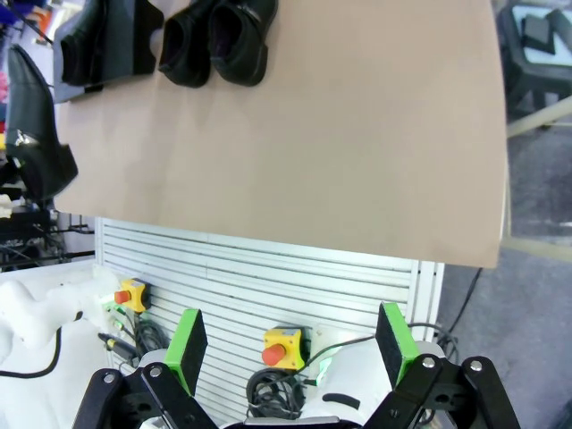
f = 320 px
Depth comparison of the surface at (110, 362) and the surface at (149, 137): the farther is the surface at (110, 362).
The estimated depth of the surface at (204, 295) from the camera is 0.795 meters.
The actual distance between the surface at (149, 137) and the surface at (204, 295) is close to 0.408 meters.
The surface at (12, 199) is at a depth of 1.445 meters.
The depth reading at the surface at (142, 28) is 0.578 meters.
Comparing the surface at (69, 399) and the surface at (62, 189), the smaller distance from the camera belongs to the surface at (62, 189).
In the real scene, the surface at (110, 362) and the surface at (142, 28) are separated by 1.122 meters, point to point.
